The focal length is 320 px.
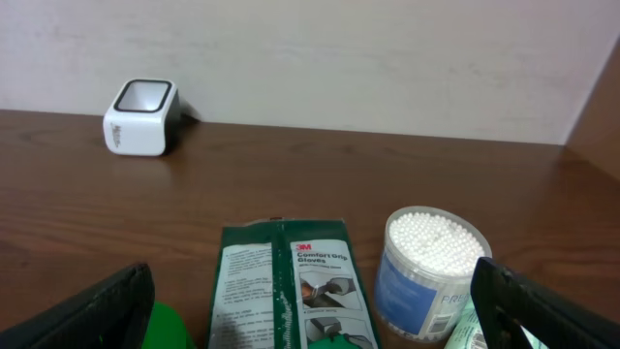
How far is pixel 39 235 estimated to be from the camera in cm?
32.5

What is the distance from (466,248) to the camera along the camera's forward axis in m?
0.24

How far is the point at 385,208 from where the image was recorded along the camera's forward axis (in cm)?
41.4

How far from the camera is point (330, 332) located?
238 mm

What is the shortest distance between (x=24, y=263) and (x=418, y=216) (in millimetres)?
367

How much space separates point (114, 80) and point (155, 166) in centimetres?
24.3

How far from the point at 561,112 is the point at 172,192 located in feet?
2.37

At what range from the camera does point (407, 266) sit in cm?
22.7

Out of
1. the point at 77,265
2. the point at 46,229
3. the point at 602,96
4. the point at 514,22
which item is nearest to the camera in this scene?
the point at 77,265

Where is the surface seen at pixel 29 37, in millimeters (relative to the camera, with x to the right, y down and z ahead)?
(-482, -236, 542)

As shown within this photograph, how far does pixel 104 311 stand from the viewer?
74 mm

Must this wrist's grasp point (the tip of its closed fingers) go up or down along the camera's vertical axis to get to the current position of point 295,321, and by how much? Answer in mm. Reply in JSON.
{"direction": "down", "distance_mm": 81}

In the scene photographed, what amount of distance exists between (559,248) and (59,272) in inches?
21.19

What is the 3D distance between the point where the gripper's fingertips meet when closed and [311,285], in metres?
0.19

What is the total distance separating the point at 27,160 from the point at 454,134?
729 millimetres

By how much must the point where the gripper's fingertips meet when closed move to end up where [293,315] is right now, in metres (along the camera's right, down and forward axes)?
(-0.011, 0.079, 0.156)

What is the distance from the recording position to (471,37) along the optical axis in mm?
544

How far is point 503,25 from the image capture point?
53.4 cm

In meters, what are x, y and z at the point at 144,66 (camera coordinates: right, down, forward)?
(-0.294, -0.193, 0.566)

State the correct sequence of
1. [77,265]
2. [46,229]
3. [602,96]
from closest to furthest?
1. [77,265]
2. [46,229]
3. [602,96]

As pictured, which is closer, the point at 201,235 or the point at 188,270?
the point at 188,270

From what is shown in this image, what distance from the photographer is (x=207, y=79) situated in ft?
1.90

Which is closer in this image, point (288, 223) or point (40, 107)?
point (288, 223)

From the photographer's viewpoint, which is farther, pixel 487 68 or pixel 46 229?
pixel 487 68

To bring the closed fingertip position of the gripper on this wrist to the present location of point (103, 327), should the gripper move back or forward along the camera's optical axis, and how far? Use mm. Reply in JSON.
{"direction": "back", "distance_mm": 21}

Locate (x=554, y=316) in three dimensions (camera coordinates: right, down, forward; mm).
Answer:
(51, 30, 64)

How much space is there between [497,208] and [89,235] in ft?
1.66
